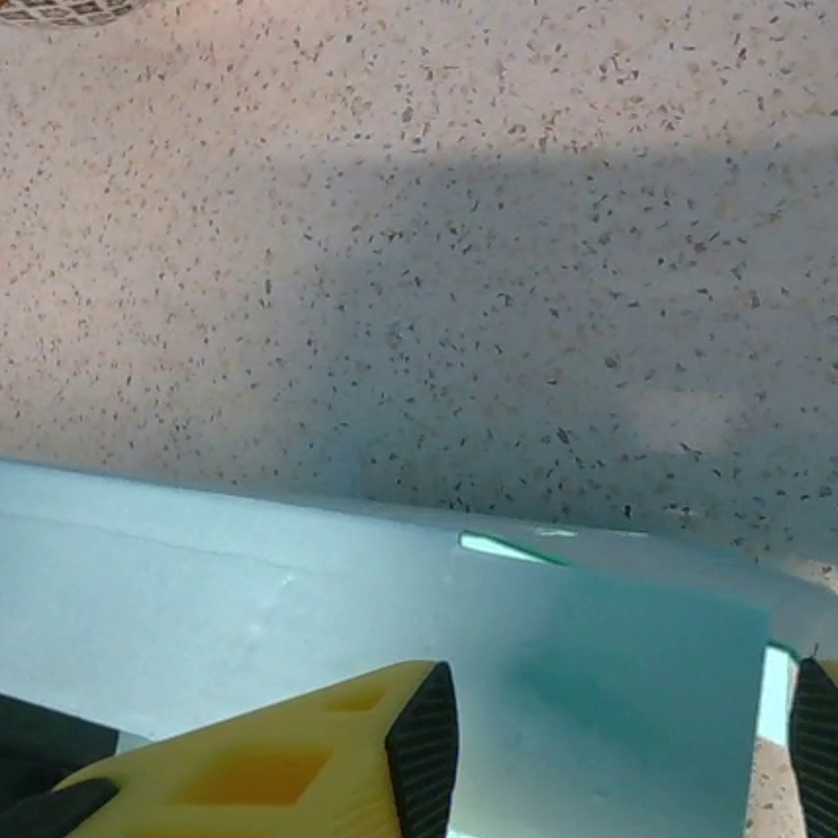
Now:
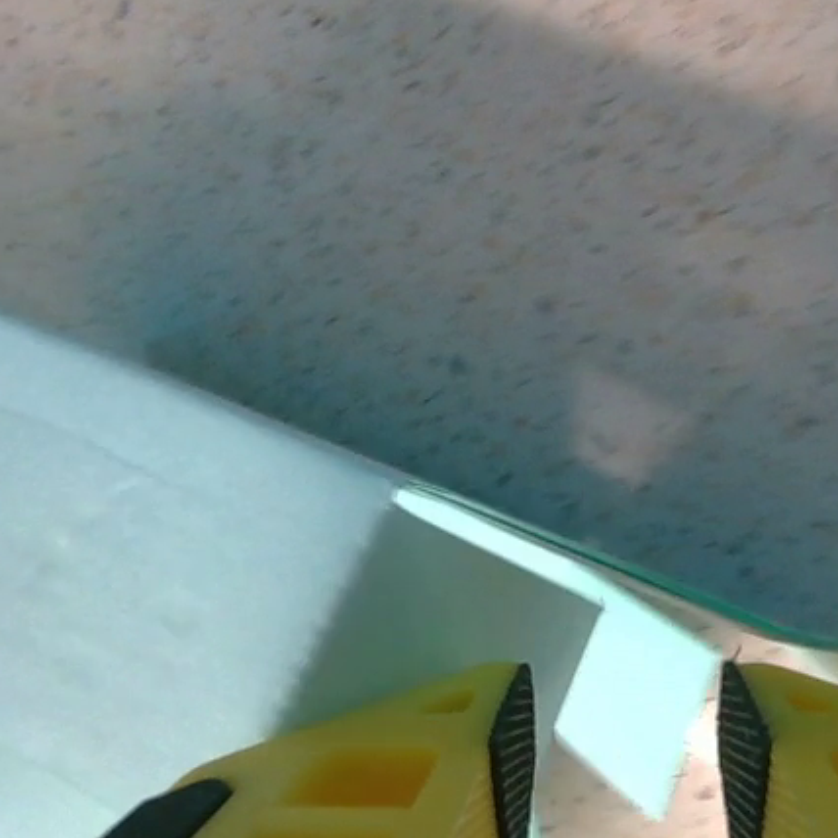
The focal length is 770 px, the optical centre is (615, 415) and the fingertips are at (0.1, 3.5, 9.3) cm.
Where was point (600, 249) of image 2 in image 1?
[635, 304]
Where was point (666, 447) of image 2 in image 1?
[740, 432]
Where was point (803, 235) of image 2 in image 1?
[778, 228]
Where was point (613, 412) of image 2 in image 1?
[690, 422]
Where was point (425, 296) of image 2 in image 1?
[524, 394]
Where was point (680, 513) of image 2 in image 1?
[772, 480]
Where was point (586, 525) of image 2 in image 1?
[700, 522]
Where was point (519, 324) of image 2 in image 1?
[597, 385]
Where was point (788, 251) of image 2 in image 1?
[771, 244]
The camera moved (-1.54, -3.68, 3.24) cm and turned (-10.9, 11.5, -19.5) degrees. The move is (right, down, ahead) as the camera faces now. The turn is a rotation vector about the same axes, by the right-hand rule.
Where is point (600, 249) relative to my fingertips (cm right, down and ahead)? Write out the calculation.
Same point in image 1: (635, 304)
Lens distortion: small
Corrected for the turn = (635, 304) rotated by (10.9, -11.5, 19.5) degrees = (543, 136)
Parallax in y = 136 - 249 = -113 px
Pixels from centre = 136 - 415 = -279 px
Depth = (focal length × move down - pixels from centre × move ahead) / parallax = (770 × (-3.68) - (-279) × 3.24) / (-113) = (-2833.6 - (-903.96)) / (-113) = -1929.64 / (-113) = 17.1 cm
Right of the camera = (x - centre x) × depth / focal length = (600 - 615) × 17.1 / 770 = -0.3 cm
Down from the camera = (y - centre y) × depth / focal length = (249 - 415) × 17.1 / 770 = -3.7 cm
From the fingertips = (right, down, depth) - fingertips = (-0.3, -3.7, 17.1) - (0.1, 3.5, 9.3) = (-0.4, -7.2, 7.8) cm
Would the fingertips close on that exact spot? no
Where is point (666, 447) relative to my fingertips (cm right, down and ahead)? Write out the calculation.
Same point in image 1: (740, 432)
Lens distortion: small
Corrected for the turn = (740, 432) rotated by (10.9, -11.5, 19.5) degrees = (599, 302)
Parallax in y = 302 - 447 = -145 px
Pixels from centre = 302 - 415 = -113 px
Depth = (focal length × move down - pixels from centre × move ahead) / parallax = (770 × (-3.68) - (-113) × 3.24) / (-145) = (-2833.6 - (-366.12)) / (-145) = -2467.48 / (-145) = 17.0 cm
Right of the camera = (x - centre x) × depth / focal length = (666 - 615) × 17.0 / 770 = 1.1 cm
Down from the camera = (y - centre y) × depth / focal length = (447 - 415) × 17.0 / 770 = 0.7 cm
From the fingertips = (right, down, depth) - fingertips = (1.1, 0.7, 17.0) - (0.1, 3.5, 9.3) = (1.0, -2.8, 7.7) cm
Would the fingertips close on that exact spot? no
